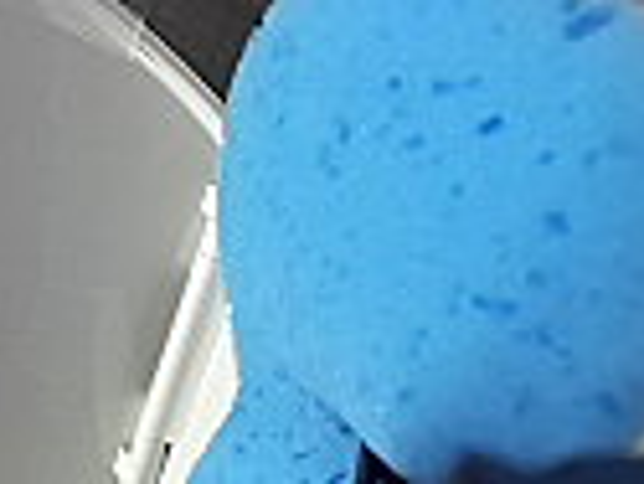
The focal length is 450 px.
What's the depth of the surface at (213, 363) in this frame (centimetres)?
The camera is 28.9 centimetres from the surface at (213, 363).
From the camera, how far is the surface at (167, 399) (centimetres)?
The depth is 29.7 centimetres.
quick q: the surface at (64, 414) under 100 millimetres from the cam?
No.
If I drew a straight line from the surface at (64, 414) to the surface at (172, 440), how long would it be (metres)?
approx 0.069 metres
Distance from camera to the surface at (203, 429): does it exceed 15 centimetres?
Yes.
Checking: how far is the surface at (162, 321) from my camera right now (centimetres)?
Approximately 30.1 centimetres.
